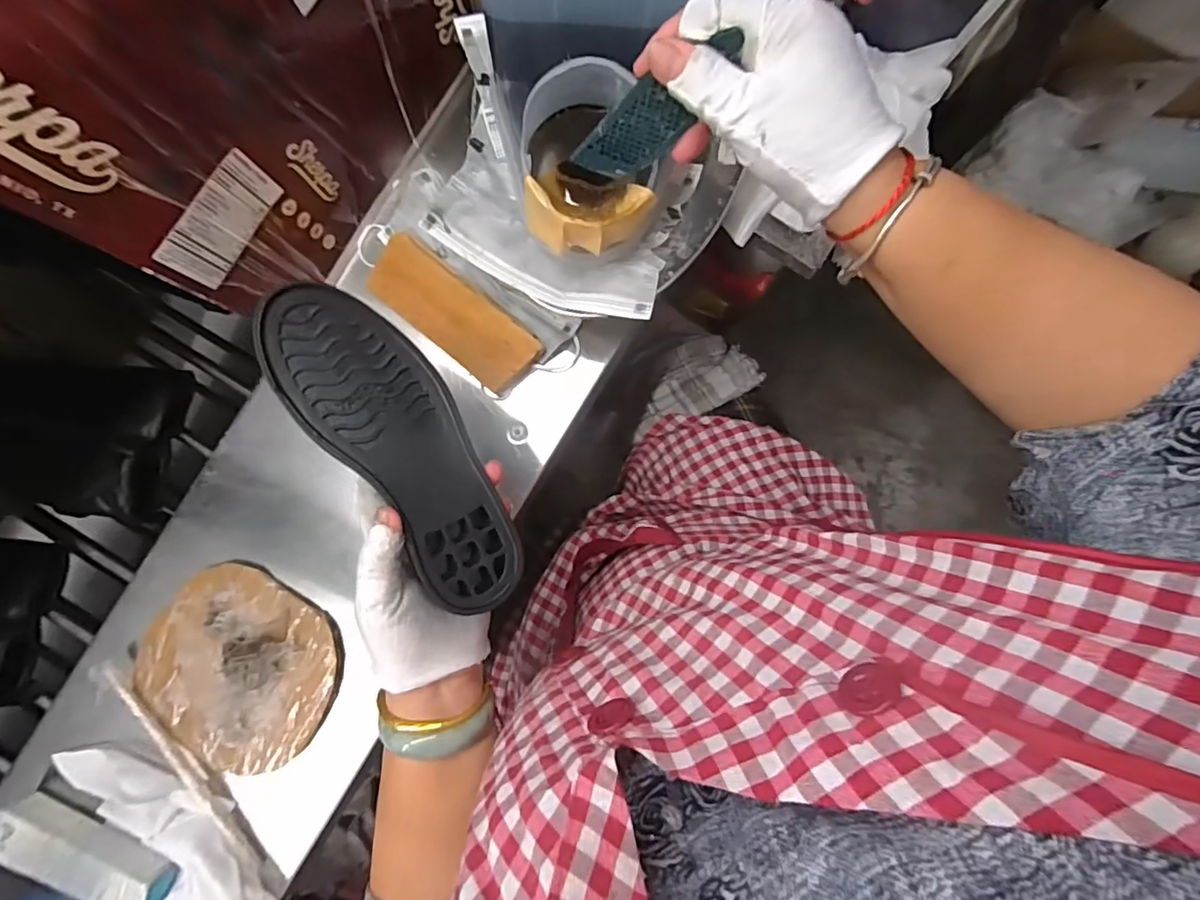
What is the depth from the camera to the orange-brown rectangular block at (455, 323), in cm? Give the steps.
Edges: (380, 254), (527, 374)
True size across the view ≈ 15.2 cm
Size in pixels = √((527 − 380)² + (374 − 254)²) = 190 px
Focal length ≈ 520 px
Distance = focal length × true size / size in pixels = 520 × 15.2 / 190 = 41.6 cm
